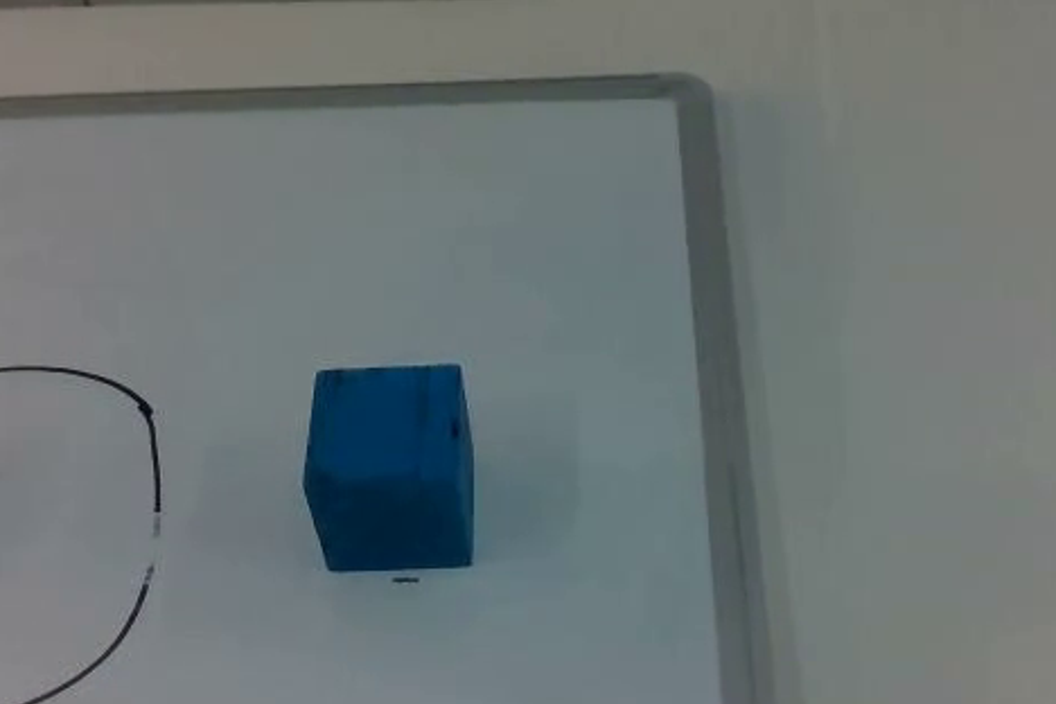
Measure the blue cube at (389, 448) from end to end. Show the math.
Actual size ≈ 6.7 cm
Endpoints: (389, 368), (389, 569)
Size in pixels = 569 − 368 = 201 px
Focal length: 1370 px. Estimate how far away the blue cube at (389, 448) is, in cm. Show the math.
Distance = focal length × actual size ÷ size in pixels = 1370 × 6.7 ÷ 201 = 45.7 cm
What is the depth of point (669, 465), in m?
0.487
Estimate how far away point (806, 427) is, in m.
0.501
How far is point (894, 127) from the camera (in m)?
0.608
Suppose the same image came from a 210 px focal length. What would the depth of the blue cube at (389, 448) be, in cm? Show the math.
Distance = focal length × actual size ÷ size in pixels = 210 × 6.7 ÷ 201 = 7.0 cm
